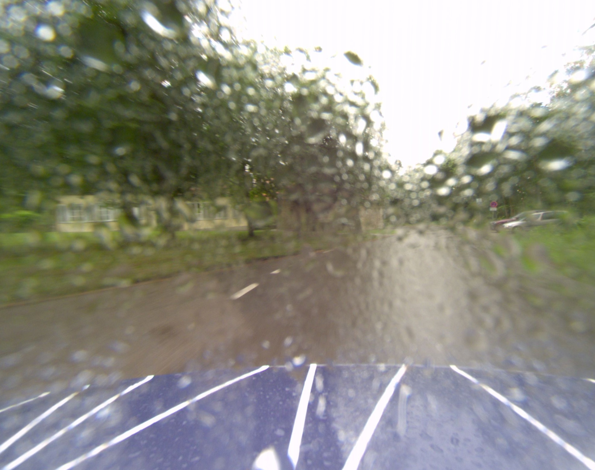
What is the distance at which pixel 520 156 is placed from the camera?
104 feet

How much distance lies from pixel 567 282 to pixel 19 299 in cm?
1468

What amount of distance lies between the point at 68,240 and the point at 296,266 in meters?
15.8

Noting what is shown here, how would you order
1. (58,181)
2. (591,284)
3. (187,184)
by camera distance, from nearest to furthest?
(591,284)
(58,181)
(187,184)

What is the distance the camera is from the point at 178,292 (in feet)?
25.0

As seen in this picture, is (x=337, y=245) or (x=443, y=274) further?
(x=337, y=245)

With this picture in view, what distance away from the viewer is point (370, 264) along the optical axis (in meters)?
11.1

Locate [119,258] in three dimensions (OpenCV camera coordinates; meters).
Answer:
(-6.34, 0.84, 10.21)

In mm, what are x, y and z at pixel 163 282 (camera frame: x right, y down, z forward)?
(-4308, 1551, 9202)

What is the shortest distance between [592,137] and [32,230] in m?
54.2

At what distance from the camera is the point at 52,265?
9.08 m

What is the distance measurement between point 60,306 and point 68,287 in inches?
47.4

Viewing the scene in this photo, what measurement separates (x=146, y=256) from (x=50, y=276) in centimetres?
296

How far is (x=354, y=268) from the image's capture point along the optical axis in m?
10.1

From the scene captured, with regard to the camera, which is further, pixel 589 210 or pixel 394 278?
pixel 589 210

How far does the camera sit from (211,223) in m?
30.5

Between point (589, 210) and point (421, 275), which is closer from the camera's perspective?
point (421, 275)

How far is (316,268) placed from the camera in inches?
418

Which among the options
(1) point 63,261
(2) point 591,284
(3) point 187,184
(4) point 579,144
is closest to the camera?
(2) point 591,284

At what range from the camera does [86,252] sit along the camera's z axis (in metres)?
13.4

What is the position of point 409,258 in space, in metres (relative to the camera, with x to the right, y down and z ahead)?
(5.09, 1.05, 12.02)

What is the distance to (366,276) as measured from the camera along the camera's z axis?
845 cm

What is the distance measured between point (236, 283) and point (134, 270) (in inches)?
145
